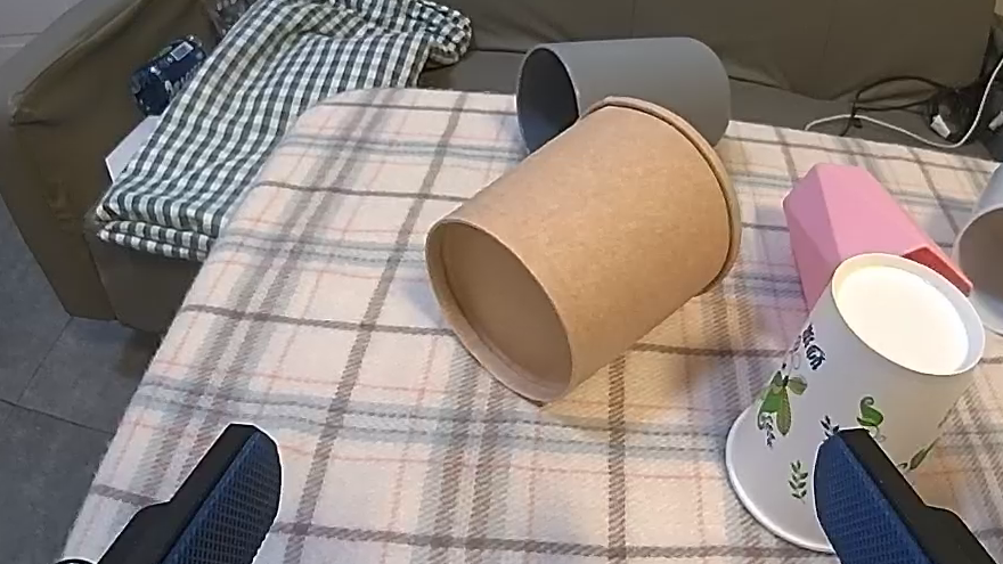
**Question:** For an observer way out past the grey cup located at x=675, y=74 and the brown paper cup located at x=618, y=218, facing the camera, which would be the background object, the brown paper cup located at x=618, y=218 or the grey cup located at x=675, y=74?
**Answer:** the brown paper cup

**Question:** Which of the brown paper cup located at x=618, y=218 or the white cup located at x=885, y=357 would a wiper moving upward from the image's bottom border reach sooner?
**Answer:** the white cup

**Question:** If you ran a tape measure from the lens to each object, which of the grey cup located at x=675, y=74 or the brown paper cup located at x=618, y=218 would give the larger reading?
**Answer:** the grey cup

**Question:** Suppose the image is a map with north at the bottom. Is the grey cup located at x=675, y=74 north of the brown paper cup located at x=618, y=218?
**Answer:** no

**Question:** To touch the white cup located at x=885, y=357 and then the brown paper cup located at x=618, y=218, should the gripper travel to the right or left?
**Answer:** left

**Question:** A graduated filter darkens the photo progressively toward its top edge. Which of the white cup located at x=885, y=357 or the grey cup located at x=675, y=74 gets darkened more?
**Answer:** the grey cup

